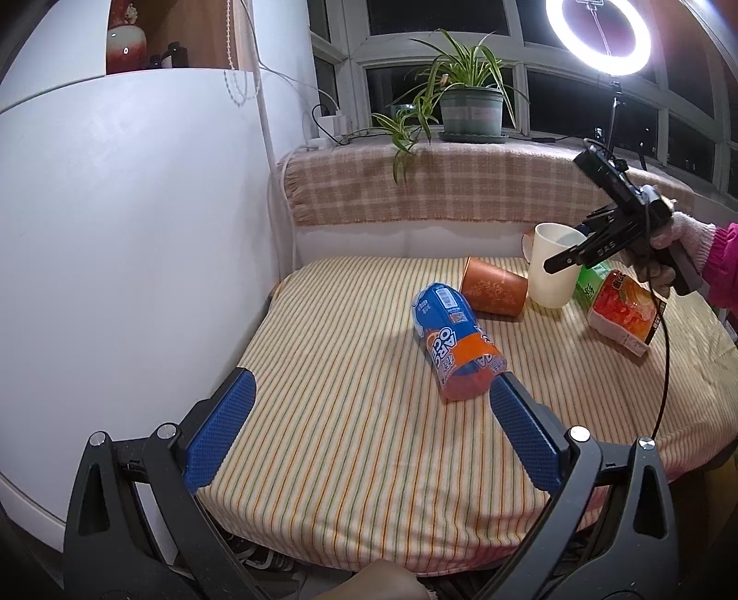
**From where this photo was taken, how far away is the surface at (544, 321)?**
Roughly 32.1 cm

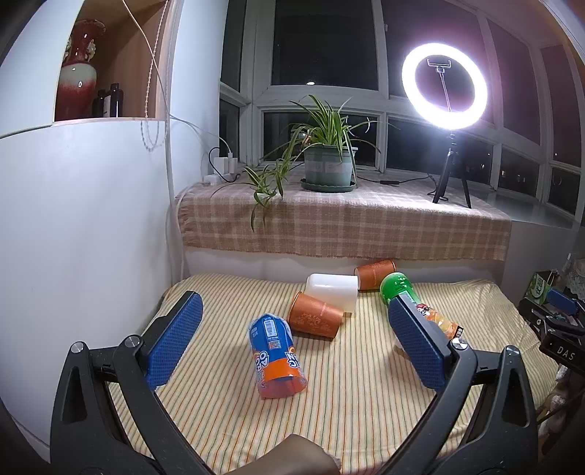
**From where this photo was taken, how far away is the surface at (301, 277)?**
Roughly 53.9 cm

